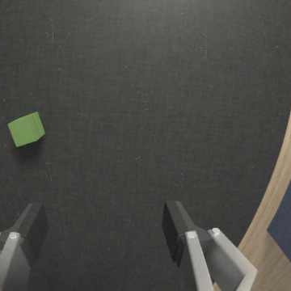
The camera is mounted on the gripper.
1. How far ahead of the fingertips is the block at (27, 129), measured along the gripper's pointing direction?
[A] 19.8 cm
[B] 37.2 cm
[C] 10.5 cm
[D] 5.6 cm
[C]
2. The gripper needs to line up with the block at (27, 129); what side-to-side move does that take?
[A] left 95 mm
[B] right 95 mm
[A]
